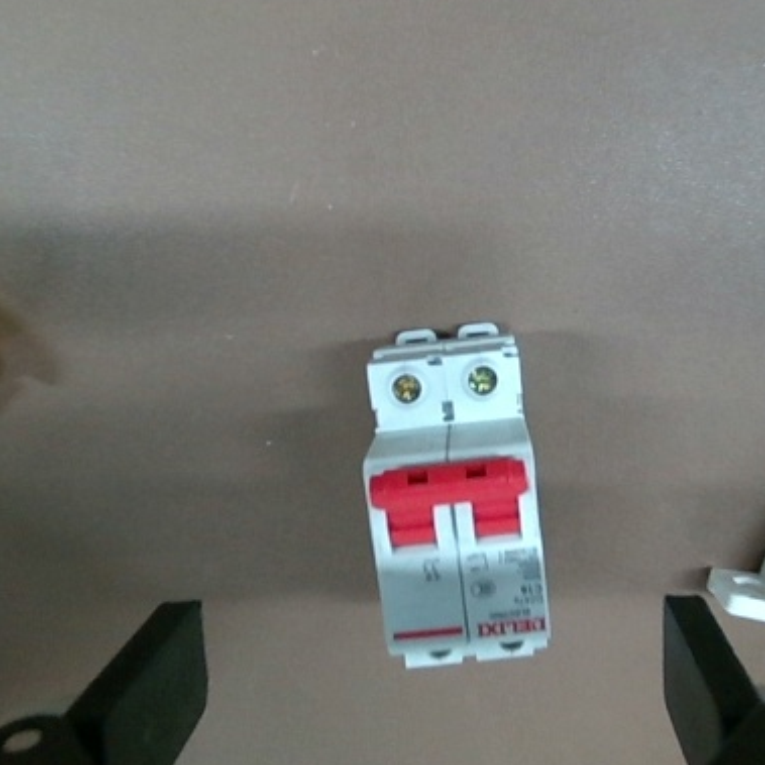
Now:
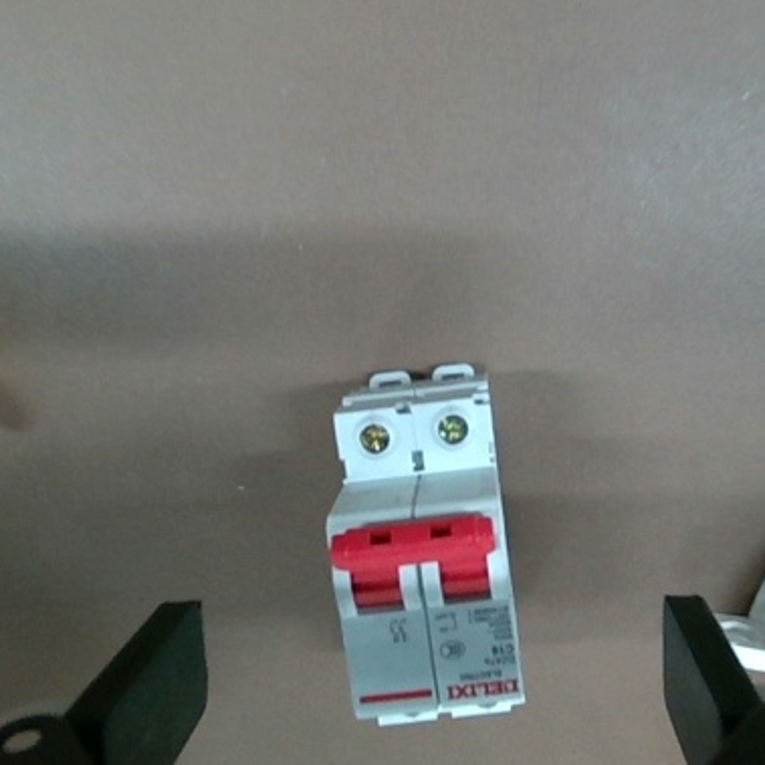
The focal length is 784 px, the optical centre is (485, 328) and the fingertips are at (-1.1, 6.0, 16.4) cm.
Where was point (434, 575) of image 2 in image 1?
[467, 515]
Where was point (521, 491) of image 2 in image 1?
[545, 445]
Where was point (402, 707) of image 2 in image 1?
[433, 645]
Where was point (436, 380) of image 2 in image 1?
[463, 337]
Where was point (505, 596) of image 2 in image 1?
[534, 537]
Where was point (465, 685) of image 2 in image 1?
[494, 623]
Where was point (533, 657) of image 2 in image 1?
[556, 606]
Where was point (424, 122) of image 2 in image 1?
[452, 85]
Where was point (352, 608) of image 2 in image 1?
[387, 547]
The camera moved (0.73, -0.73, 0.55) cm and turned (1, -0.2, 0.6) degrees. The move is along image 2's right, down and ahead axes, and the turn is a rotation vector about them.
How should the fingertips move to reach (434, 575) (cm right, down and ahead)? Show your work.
In image 1: (467, 515)
Lens distortion: small
With the camera's turn undone = (467, 515) rotated by (-1, 0.2, -0.6) degrees = (472, 530)
Shift in y = 530 − 575 = -45 px
Pixels from centre = 530 − 328 = 202 px
Depth = (focal length × move down − pixels from centre × move ahead) ÷ shift = (784 × (-0.73) − 202 × 0.55) ÷ (-45) = (-572.32 − 111.1) ÷ (-45) = -683.42 ÷ (-45) = 15.2 cm
Right of the camera = (x − centre x) × depth ÷ focal length = (434 − 485) × 15.2 ÷ 784 = -1.0 cm
Down from the camera = (y − centre y) × depth ÷ focal length = (575 − 328) × 15.2 ÷ 784 = 4.8 cm
From the fingertips = (right, down, depth) − fingertips = (-1.0, 4.8, 15.2) − (-1.1, 6.0, 16.4) = (0.1, -1.2, -1.2) cm
Would closing now pinch that exact spot? maybe
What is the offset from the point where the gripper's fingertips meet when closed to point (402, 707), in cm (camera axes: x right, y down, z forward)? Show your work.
In image 1: (433, 645)
Lens distortion: small
With the camera's turn undone = (433, 645) rotated by (-1, 0.2, -0.6) degrees = (439, 661)
Shift in y = 661 − 707 = -46 px
Pixels from centre = 661 − 328 = 333 px
Depth = (focal length × move down − pixels from centre × move ahead) ÷ shift = (784 × (-0.73) − 333 × 0.55) ÷ (-46) = (-572.32 − 183.15) ÷ (-46) = -755.47 ÷ (-46) = 16.4 cm
Right of the camera = (x − centre x) × depth ÷ focal length = (402 − 485) × 16.4 ÷ 784 = -1.7 cm
Down from the camera = (y − centre y) × depth ÷ focal length = (707 − 328) × 16.4 ÷ 784 = 7.9 cm
From the fingertips = (right, down, depth) − fingertips = (-1.7, 7.9, 16.4) − (-1.1, 6.0, 16.4) = (-0.6, 1.9, 0.0) cm
Would closing now pinch that exact spot? no
